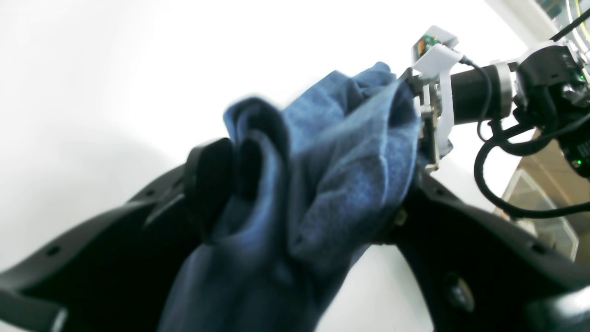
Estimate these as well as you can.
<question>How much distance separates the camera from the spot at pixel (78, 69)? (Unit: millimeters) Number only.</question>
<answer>266</answer>
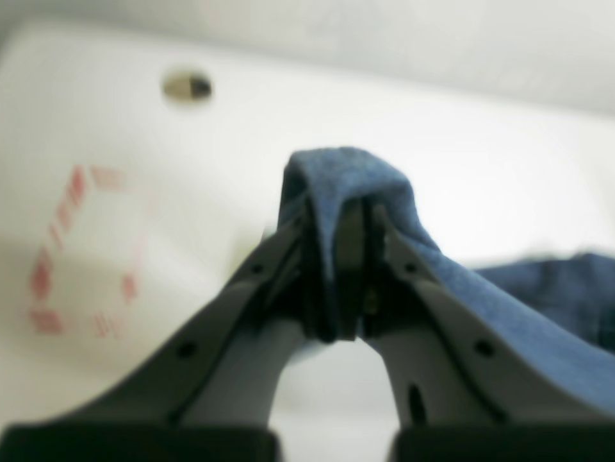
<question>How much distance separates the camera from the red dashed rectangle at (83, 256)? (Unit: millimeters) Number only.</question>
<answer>387</answer>
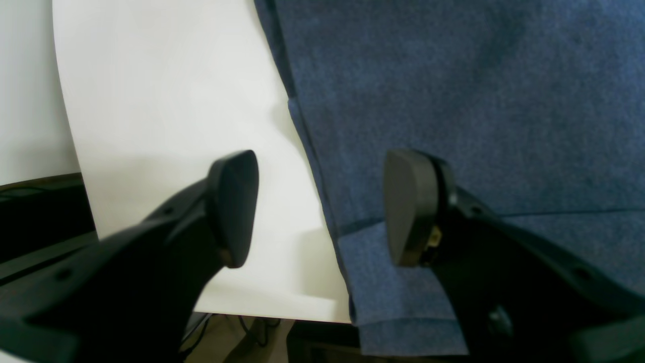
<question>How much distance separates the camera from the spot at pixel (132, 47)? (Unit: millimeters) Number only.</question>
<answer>248</answer>
